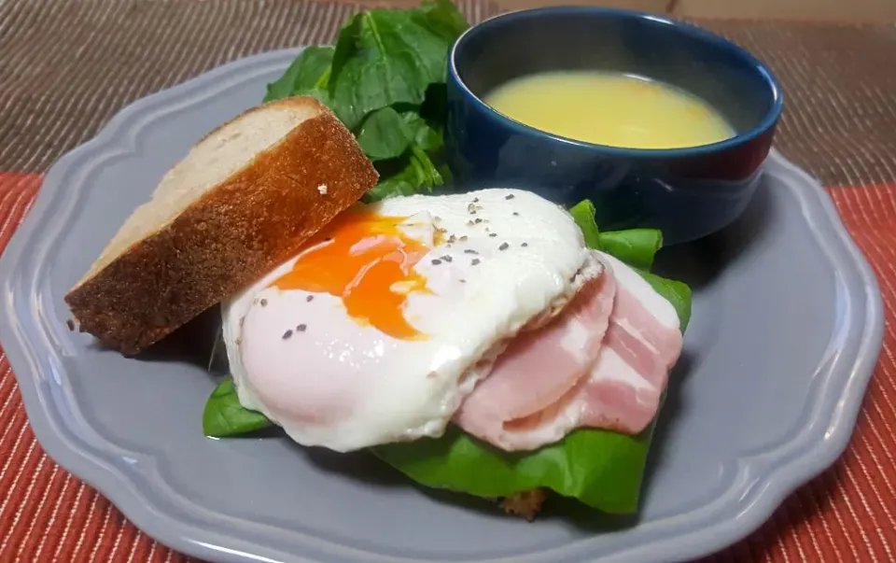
So how long's the slice of bread at (222,222), in cm? Return JSON.
Answer:
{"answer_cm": 9.4}
So how long's the fried egg, in cm? Return JSON.
Answer:
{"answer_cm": 10.0}
So how long's the blue ceramic bowl, in cm? Return JSON.
Answer:
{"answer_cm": 10.8}
What distance is there between the blue ceramic bowl at (610,169) and the slice of bread at (222,222), in cm? Return JSON.
Answer:
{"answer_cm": 12.0}
Between the fried egg and the blue ceramic bowl, which is nearer the lens? Return JSON.
Answer:
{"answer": "fried egg"}
Compute the depth of the slice of bread at (222,222) in camera coordinates. Answer in cm. Return JSON.
Answer:
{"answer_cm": 34.1}
